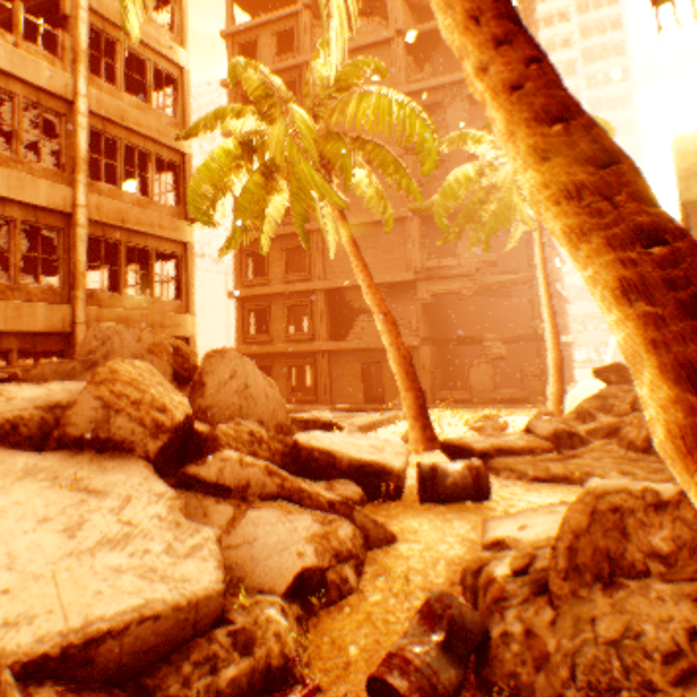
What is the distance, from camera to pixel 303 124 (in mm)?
13935

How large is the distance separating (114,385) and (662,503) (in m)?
5.93

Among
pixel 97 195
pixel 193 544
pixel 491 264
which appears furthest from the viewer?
pixel 491 264

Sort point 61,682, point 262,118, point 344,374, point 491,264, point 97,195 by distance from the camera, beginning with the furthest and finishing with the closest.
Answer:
point 344,374 > point 491,264 > point 262,118 > point 97,195 > point 61,682

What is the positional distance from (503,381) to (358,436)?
99.5 ft

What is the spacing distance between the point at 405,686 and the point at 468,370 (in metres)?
25.6

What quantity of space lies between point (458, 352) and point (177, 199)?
73.9 ft

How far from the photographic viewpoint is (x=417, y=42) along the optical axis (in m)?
31.4

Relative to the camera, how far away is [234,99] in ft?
112

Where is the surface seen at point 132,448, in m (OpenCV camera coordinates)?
(-2.67, 1.19, 7.61)

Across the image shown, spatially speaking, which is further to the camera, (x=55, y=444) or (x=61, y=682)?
(x=55, y=444)

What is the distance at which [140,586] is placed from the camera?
5.26m

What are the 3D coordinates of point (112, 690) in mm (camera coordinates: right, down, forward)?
(-1761, 2459, 4790)

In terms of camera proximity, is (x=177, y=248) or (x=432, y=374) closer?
(x=177, y=248)

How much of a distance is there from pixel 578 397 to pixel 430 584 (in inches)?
1217

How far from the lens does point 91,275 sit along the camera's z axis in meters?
75.2

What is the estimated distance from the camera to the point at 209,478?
7.54 meters

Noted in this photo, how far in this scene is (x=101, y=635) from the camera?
4771 millimetres

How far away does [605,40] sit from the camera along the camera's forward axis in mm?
70835

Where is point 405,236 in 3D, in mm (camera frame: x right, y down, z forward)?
(2580, -5593, 30729)

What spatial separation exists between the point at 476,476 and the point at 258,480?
2906 millimetres

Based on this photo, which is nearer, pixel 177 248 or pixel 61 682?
pixel 61 682

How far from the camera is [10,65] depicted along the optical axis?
42.3ft
